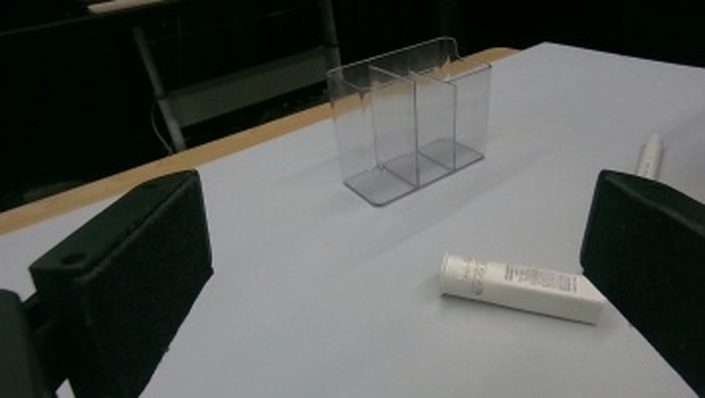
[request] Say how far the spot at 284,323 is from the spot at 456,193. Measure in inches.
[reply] The distance is about 7.2 inches.
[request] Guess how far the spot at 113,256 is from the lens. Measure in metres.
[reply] 0.065 metres or so.
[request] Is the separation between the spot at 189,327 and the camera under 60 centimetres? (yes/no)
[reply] Yes.
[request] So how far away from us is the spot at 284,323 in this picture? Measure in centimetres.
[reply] Roughly 26.3 centimetres from the viewpoint.
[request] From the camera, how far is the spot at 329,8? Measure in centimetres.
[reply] About 180.6 centimetres from the camera.
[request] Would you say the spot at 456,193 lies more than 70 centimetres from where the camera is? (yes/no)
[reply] No.
